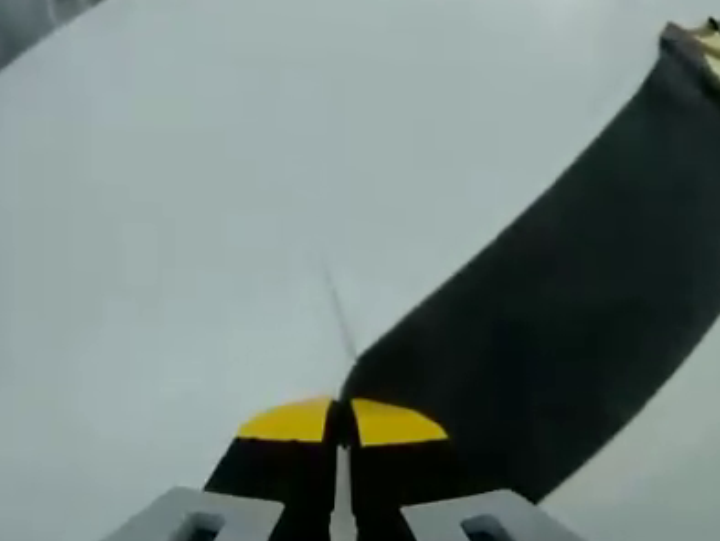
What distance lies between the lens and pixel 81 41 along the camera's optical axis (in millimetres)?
441

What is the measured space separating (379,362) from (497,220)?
0.086m

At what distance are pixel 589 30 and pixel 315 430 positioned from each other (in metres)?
0.355

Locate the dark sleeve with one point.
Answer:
(578, 282)

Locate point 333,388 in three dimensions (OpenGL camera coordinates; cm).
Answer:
(-1.0, -4.5, -14.5)

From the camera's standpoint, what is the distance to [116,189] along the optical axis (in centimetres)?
22.2

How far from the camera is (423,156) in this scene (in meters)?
0.194

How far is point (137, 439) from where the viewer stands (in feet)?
0.461

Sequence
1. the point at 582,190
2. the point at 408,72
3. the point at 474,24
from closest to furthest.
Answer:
the point at 582,190 → the point at 408,72 → the point at 474,24

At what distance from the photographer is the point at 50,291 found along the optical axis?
0.188m

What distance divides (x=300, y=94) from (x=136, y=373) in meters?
0.197

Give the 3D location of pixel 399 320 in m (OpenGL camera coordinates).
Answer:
(0.016, -0.020, -0.153)

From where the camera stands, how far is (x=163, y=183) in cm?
21.5

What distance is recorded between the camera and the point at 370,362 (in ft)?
0.442

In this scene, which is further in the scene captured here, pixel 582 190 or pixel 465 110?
pixel 465 110

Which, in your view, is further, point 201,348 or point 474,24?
point 474,24

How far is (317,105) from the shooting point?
0.228m

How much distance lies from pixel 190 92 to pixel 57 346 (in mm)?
214
